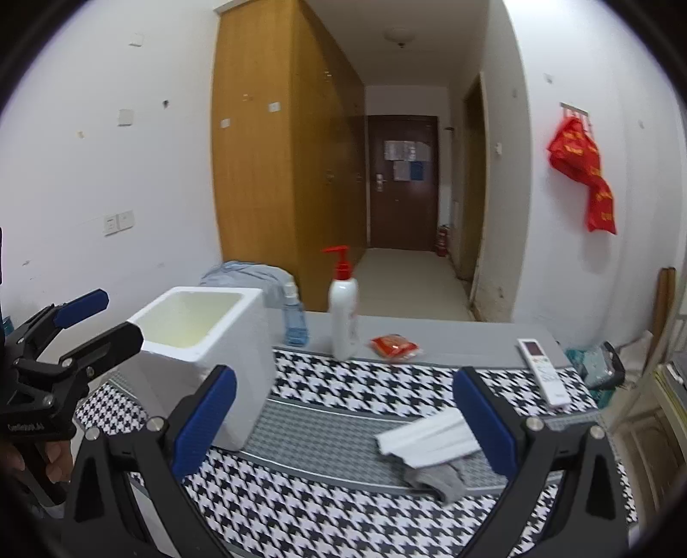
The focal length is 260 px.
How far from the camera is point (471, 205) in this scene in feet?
7.841

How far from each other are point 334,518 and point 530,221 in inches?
53.93

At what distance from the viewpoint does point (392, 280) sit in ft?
9.171

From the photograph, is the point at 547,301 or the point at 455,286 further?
the point at 455,286

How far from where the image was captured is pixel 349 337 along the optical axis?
44.2cm

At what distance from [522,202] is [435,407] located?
126.4 cm

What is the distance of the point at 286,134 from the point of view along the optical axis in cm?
125.3

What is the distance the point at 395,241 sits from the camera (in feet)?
12.645

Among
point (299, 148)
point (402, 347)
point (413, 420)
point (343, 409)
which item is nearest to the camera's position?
point (413, 420)

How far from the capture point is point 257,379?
1.116 feet

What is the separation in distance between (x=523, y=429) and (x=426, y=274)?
2990 millimetres

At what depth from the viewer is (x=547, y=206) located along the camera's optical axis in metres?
0.963

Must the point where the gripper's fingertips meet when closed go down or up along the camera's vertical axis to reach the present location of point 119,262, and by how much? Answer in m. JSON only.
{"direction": "up", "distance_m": 0.177}

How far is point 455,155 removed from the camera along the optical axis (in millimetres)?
2753

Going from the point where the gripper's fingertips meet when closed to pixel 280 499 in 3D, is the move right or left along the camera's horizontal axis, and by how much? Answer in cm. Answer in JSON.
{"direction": "left", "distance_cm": 7.3}

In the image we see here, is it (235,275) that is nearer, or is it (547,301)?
(547,301)

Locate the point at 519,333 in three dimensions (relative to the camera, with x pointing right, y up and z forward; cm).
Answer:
(39.5, -9.2, 49.1)

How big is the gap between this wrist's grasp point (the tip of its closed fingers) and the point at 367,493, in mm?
215

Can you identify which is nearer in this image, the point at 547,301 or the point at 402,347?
the point at 402,347

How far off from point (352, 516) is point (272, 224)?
59.41 inches

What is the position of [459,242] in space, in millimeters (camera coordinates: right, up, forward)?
(1301, 561, 2725)

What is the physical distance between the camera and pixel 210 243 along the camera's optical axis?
5.069 ft

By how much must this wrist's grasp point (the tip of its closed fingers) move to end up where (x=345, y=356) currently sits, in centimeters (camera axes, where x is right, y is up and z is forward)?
(0.1, -7.6, 32.4)

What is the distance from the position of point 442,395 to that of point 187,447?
0.381 m

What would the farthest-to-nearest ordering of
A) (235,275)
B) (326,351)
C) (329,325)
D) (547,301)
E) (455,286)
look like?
1. (455,286)
2. (235,275)
3. (547,301)
4. (329,325)
5. (326,351)

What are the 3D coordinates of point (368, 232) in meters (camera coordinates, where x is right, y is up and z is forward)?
(0.367, 0.903, 3.905)

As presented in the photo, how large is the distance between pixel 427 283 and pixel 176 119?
8.620ft
